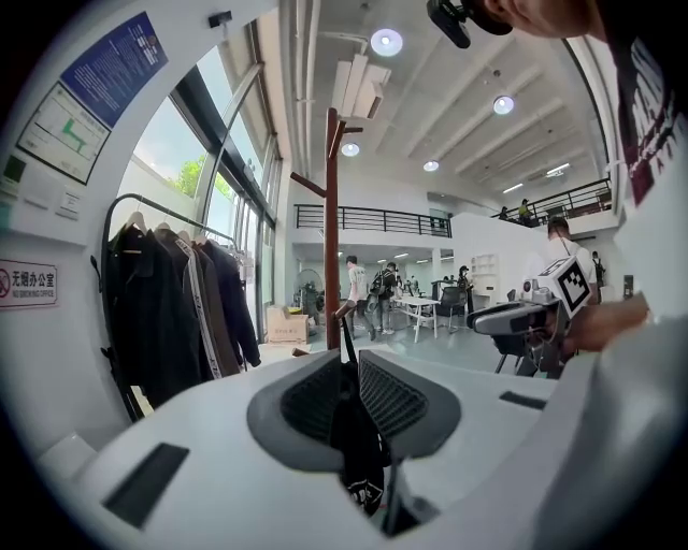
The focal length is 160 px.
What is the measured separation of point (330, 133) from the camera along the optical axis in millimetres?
356

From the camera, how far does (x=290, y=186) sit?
4128 millimetres

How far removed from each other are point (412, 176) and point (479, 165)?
9.562 ft

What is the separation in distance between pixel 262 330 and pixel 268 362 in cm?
84.6

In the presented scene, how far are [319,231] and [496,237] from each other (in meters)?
5.683

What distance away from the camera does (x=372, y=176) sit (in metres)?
5.121

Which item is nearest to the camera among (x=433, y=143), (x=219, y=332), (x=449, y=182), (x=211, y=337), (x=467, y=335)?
(x=211, y=337)

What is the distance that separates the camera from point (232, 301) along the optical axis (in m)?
0.763

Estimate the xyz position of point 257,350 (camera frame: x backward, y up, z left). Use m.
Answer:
(-0.864, -0.476, 0.540)

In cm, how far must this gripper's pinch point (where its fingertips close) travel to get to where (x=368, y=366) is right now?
2.2

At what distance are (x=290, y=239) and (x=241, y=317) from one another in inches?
156.69

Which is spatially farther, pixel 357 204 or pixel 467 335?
pixel 357 204

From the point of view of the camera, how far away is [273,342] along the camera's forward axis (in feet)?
8.928

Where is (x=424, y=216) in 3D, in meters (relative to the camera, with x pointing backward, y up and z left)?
(-5.343, 2.042, -2.807)

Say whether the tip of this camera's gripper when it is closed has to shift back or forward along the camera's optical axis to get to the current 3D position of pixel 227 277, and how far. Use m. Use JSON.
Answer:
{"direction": "forward", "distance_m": 0.648}

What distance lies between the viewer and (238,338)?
79.3 centimetres

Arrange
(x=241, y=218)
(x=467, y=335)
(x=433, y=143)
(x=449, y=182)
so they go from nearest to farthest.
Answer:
(x=241, y=218)
(x=467, y=335)
(x=433, y=143)
(x=449, y=182)

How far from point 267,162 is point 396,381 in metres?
4.058

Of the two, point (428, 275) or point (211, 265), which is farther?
point (428, 275)

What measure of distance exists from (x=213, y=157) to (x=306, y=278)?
309.7 centimetres

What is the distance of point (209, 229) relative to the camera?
0.834m

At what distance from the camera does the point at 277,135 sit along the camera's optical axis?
9.820 feet

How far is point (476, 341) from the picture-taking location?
243.6 cm

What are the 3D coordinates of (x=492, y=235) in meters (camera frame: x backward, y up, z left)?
(-4.094, 1.199, -4.708)

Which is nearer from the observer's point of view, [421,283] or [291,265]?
[291,265]

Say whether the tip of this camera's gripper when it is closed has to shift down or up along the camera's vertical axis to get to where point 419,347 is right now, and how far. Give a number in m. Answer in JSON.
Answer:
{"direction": "down", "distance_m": 1.234}

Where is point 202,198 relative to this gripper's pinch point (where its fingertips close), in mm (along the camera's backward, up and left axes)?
(-981, 722, 1284)
